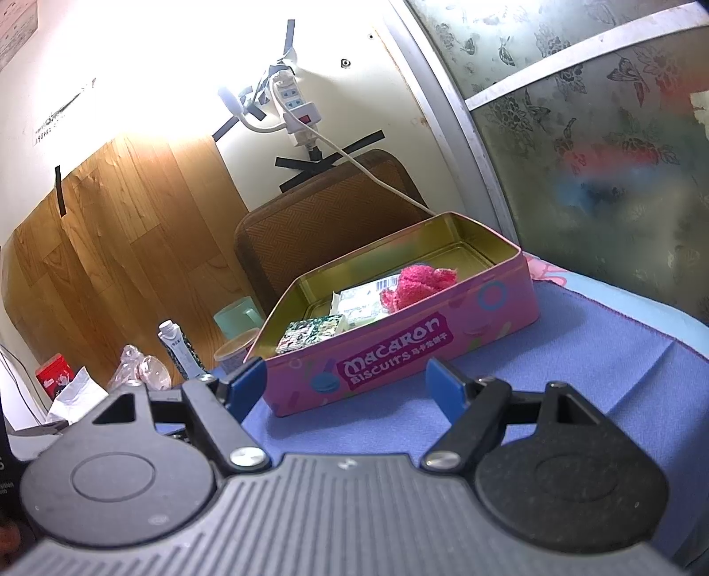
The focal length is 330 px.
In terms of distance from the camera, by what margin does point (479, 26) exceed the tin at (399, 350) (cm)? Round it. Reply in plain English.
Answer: 8 cm.
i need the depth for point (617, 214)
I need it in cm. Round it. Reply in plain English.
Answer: 33 cm, roughly.
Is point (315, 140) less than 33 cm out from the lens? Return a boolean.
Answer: False
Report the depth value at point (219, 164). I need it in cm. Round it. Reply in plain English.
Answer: The depth is 59 cm.
